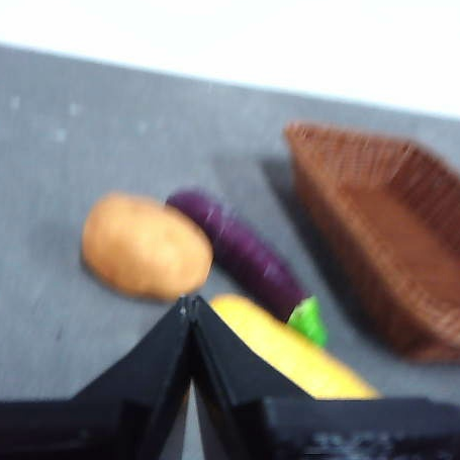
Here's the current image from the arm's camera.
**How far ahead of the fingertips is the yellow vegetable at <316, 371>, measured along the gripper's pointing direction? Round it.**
9 centimeters

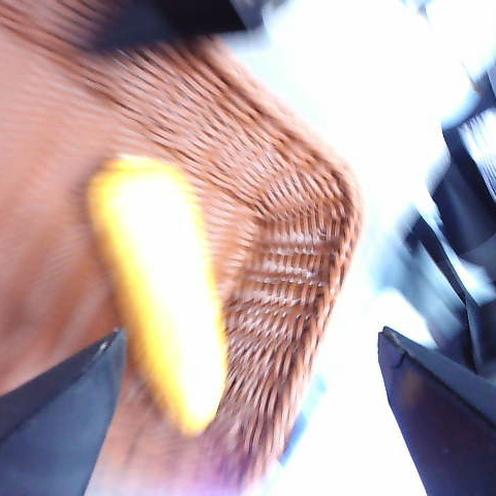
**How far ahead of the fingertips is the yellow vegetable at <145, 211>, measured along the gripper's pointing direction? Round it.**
13 centimeters

